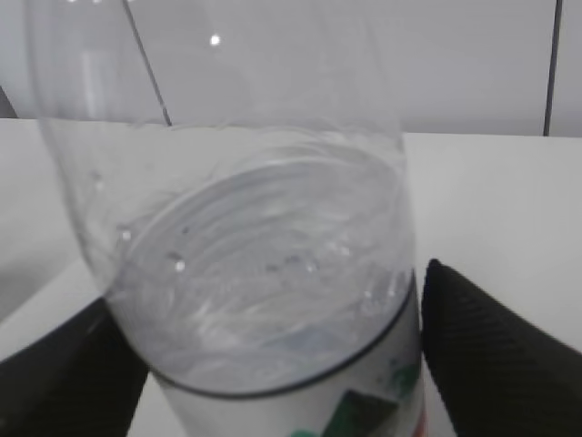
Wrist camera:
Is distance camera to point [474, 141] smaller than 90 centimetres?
Yep.
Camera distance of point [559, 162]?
32 centimetres.
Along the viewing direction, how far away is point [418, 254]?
28 centimetres.
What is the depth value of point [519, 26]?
33 centimetres.
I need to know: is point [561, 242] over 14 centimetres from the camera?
Yep.
